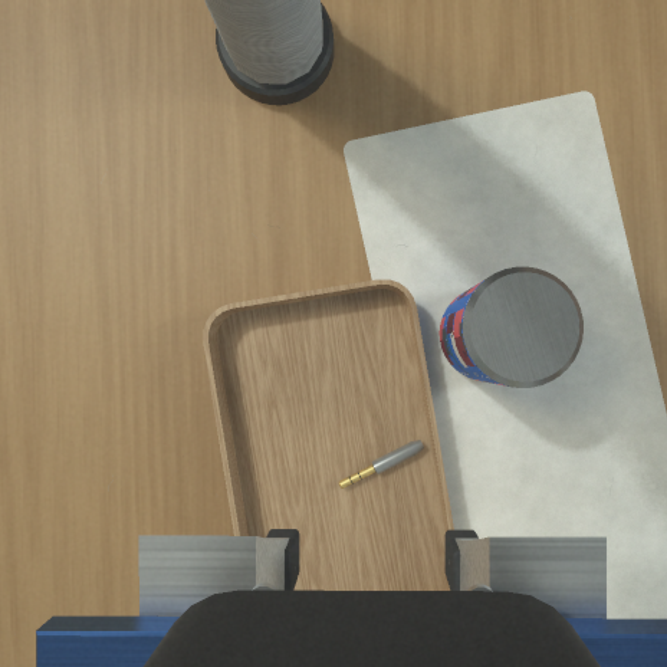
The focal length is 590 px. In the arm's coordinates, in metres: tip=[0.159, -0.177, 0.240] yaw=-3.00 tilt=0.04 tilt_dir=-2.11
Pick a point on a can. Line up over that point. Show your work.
Can: at (513, 328)
Going straight down, the gripper lands at: (362, 419)
Gap right in the picture: about 0.089 m
Gap up in the picture: about 0.066 m
Picture right, in the arm's axes = (cos(yaw), sin(yaw)) = (cos(-3.00), sin(-3.00)) = (-0.990, -0.141)
Picture up, in the arm's axes = (-sin(yaw), cos(yaw)) = (0.141, -0.990)
Move = gap right * picture right + gap up * picture up = 0.089 * (-0.990, -0.141) + 0.066 * (0.141, -0.990) = (-0.079, -0.078) m
Target = tip + move = (0.159, -0.177) + (-0.079, -0.078) = (0.080, -0.255) m
Length of the move = sqrt((-0.079)^2 + (-0.078)^2) = 0.111 m
Already lined up (within 0.02 m)? 0.111 >= 0.02, so no
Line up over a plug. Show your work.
Plug: at (385, 462)
Going straight down, the gripper lands at: (362, 419)
Gap right in the picture: about 0.018 m
Gap up in the picture: about -0.031 m
Picture right, in the arm's axes = (cos(yaw), sin(yaw)) = (cos(-3.00), sin(-3.00)) = (-0.990, -0.141)
Picture up, in the arm's axes = (-sin(yaw), cos(yaw)) = (0.141, -0.990)
Move = gap right * picture right + gap up * picture up = 0.018 * (-0.990, -0.141) + (-0.031) * (0.141, -0.990) = (-0.022, 0.028) m
Target = tip + move = (0.159, -0.177) + (-0.022, 0.028) = (0.137, -0.149) m
Length of the move = sqrt((-0.022)^2 + 0.028^2) = 0.036 m
Already lined up (within 0.02 m)? 0.036 >= 0.02, so no
